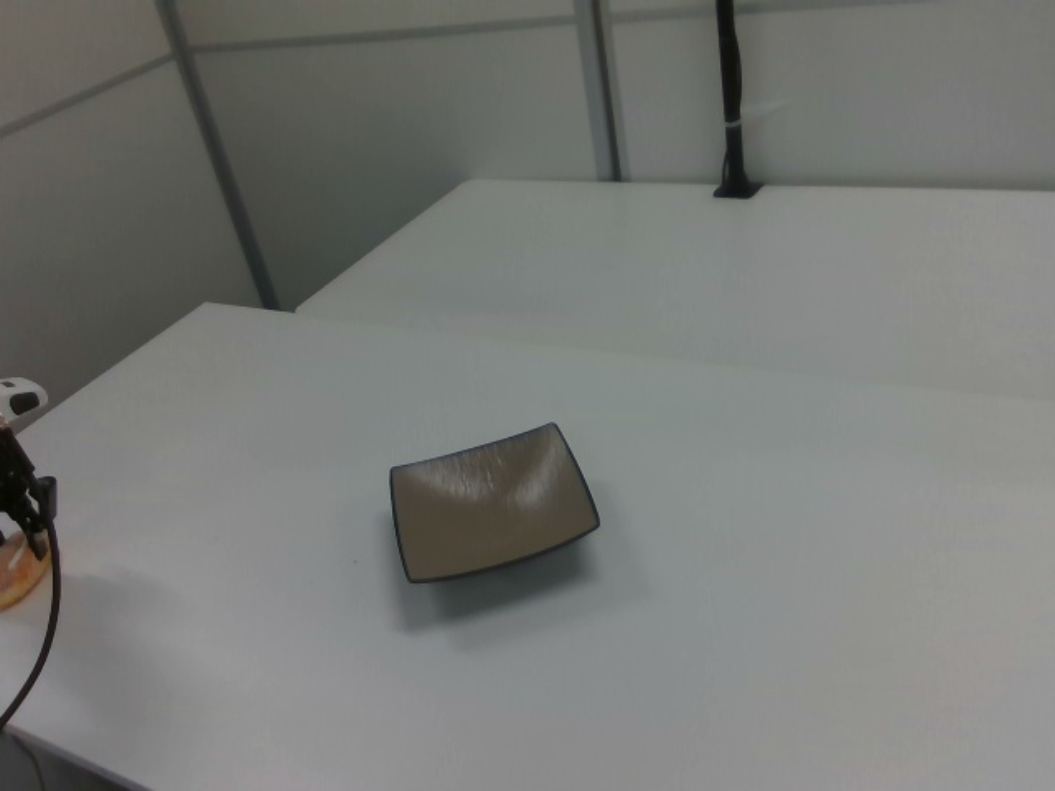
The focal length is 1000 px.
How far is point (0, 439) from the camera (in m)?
1.14
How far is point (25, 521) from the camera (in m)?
1.19
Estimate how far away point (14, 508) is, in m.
1.17
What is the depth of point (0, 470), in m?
1.14
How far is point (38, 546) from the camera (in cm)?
121.0
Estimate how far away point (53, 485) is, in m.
1.19
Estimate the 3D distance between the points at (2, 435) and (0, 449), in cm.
1.5
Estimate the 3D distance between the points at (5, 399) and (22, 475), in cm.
9.9
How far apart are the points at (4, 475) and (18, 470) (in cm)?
2.1
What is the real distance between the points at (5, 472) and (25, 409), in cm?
7.5
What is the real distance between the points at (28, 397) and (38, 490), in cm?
10.9
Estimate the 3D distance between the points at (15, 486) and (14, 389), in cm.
11.6
